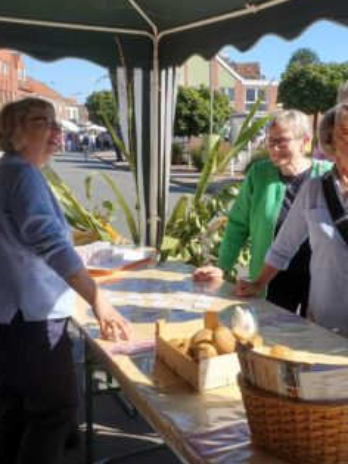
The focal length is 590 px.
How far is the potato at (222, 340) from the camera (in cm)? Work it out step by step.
Edges: (223, 325), (223, 354)
Real span ≈ 8.3 cm
Span in the image = 354 − 325 = 29 px
Depth = focal length × real span ÷ span in the image = 590 × 8.3 ÷ 29 = 168.9 cm
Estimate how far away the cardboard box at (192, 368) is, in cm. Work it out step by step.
Edges: (160, 319), (227, 386)
Real span ≈ 26.1 cm
Span in the image = √((227 − 160)² + (386 − 319)²) = 95 px
Depth = focal length × real span ÷ span in the image = 590 × 26.1 ÷ 95 = 162.1 cm
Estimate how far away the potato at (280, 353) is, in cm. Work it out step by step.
Edges: (269, 349), (293, 355)
Real span ≈ 6.6 cm
Span in the image = √((293 − 269)² + (355 − 349)²) = 25 px
Depth = focal length × real span ÷ span in the image = 590 × 6.6 ÷ 25 = 155.8 cm
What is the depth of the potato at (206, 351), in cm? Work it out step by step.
Edges: (191, 351), (217, 351)
Real span ≈ 7.1 cm
Span in the image = 217 − 191 = 26 px
Depth = focal length × real span ÷ span in the image = 590 × 7.1 ÷ 26 = 161.1 cm
